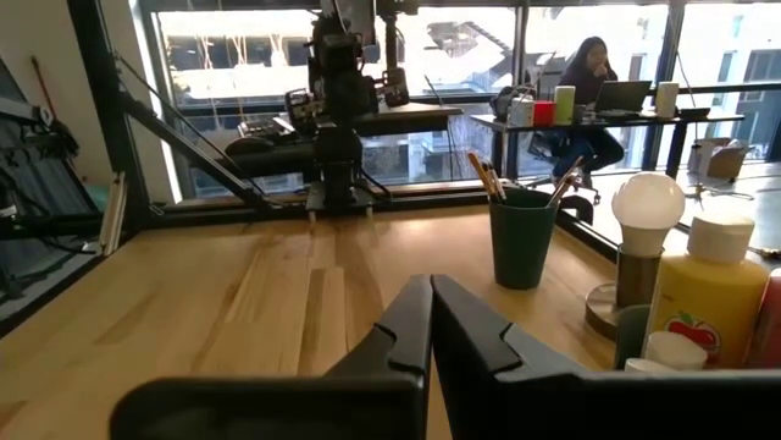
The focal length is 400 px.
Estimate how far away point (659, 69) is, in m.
3.80
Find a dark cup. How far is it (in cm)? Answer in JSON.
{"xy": [521, 215], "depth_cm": 43.4}
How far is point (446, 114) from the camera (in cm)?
119.3
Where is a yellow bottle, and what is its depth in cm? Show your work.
Position in the image: (712, 281)
Edge pixels: (694, 340), (729, 216)
Apparent size = √((729 - 694)² + (340 - 216)²) = 129 px
True size ≈ 7.2 cm
Distance = focal length · true size / apparent size = 400 · 7.2 / 129 = 22.3 cm
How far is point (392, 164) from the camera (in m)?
3.60
